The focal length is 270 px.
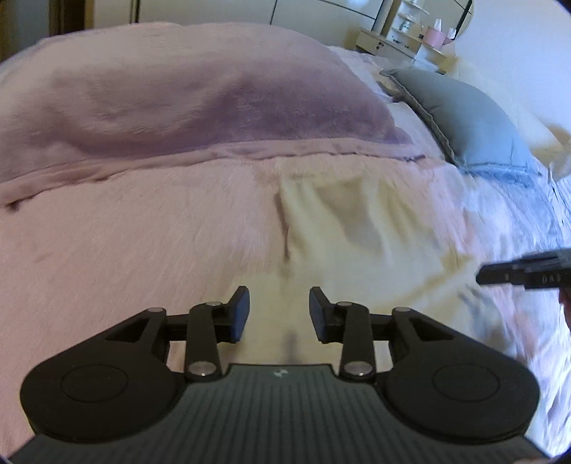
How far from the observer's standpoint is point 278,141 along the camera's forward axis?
33.7 centimetres

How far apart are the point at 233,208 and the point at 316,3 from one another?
6.340 feet

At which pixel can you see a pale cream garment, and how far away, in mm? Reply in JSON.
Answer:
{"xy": [356, 228], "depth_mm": 282}

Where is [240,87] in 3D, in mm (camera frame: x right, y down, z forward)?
(-48, -174, 287)

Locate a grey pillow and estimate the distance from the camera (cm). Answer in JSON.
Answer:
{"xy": [470, 117], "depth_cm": 50.5}

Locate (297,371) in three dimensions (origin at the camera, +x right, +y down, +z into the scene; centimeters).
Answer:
(0.4, 3.5, 6.1)

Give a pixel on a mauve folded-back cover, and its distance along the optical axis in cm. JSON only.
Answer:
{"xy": [214, 97], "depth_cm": 27.7}

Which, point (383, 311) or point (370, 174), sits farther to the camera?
point (370, 174)

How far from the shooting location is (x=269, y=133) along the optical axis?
0.33 metres

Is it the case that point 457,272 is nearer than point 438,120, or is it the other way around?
point 457,272

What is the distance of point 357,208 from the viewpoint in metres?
0.30

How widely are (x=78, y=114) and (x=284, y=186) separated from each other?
0.26 metres

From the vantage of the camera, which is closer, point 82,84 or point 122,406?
point 122,406

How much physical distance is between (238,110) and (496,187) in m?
0.62

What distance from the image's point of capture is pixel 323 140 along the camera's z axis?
36.6 centimetres

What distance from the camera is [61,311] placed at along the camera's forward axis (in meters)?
0.16

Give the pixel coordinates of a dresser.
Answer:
(393, 39)

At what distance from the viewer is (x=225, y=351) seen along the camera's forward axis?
17.7cm

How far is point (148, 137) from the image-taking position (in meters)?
0.26

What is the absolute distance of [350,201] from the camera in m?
0.31

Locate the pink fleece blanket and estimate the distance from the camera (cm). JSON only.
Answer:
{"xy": [125, 250], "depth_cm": 21.0}

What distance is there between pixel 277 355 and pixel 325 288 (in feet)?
0.24
